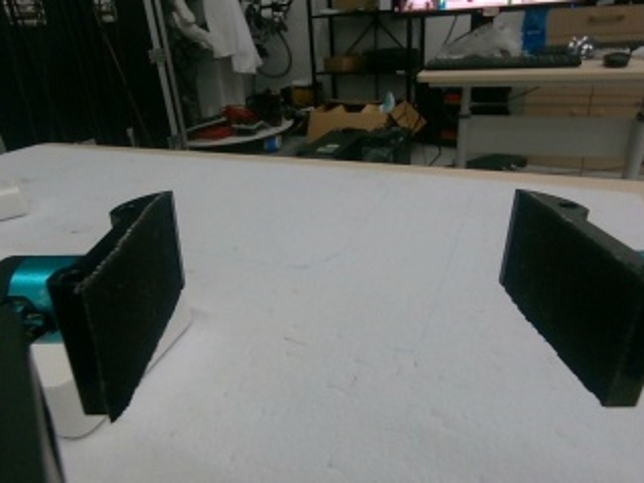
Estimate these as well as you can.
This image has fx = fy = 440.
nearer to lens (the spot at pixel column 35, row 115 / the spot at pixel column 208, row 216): spot at pixel column 208, row 216
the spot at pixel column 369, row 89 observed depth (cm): 333.6
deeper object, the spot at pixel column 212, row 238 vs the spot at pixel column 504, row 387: spot at pixel column 212, row 238
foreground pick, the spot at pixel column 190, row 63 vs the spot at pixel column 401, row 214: spot at pixel column 401, row 214
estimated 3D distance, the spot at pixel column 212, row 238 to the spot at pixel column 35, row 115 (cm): 138.3
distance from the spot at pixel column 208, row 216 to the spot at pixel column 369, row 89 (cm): 320.3
